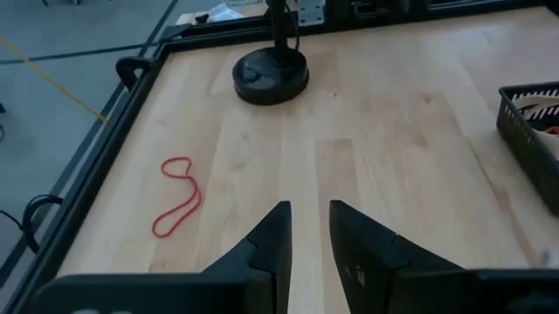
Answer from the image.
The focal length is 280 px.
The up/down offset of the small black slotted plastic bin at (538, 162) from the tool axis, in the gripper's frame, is 44 mm down.
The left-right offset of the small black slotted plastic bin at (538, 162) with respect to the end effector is 250 mm to the right.
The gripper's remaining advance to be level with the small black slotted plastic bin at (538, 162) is 171 mm.
